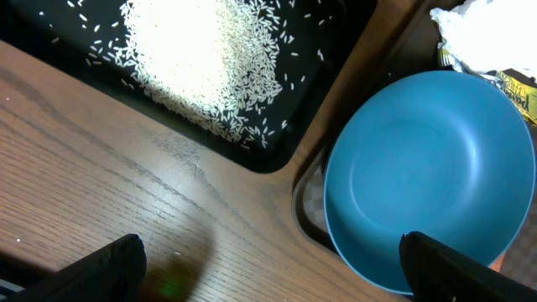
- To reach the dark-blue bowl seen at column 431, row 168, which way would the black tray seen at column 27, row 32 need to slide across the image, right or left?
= right
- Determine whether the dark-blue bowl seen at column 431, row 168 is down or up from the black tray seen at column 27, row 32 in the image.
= down
